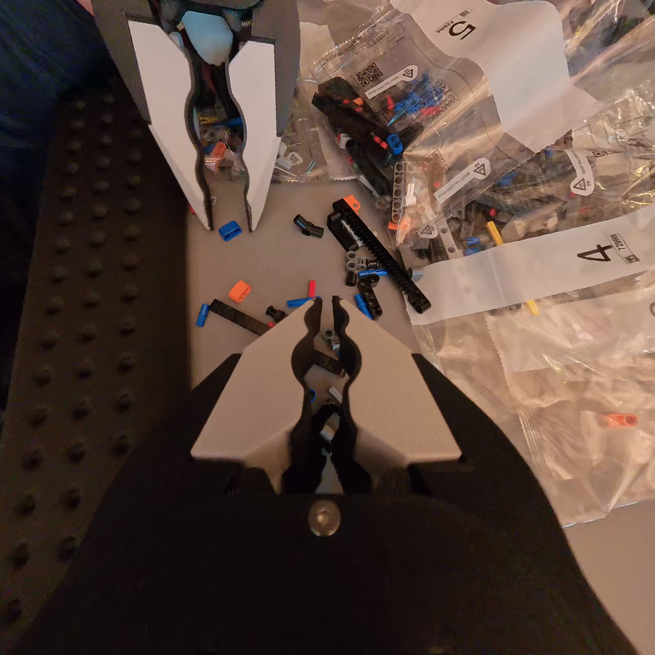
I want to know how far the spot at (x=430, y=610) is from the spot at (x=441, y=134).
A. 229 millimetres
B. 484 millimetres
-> A
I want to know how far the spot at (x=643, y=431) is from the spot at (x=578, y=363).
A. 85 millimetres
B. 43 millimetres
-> B
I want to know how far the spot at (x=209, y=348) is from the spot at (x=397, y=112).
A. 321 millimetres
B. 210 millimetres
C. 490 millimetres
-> B
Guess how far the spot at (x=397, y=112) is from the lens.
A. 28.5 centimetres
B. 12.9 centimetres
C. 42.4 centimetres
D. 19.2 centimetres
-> D
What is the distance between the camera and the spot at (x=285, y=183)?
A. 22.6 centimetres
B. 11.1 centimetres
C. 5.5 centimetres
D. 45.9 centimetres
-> A
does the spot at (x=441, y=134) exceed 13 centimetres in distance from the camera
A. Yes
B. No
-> A
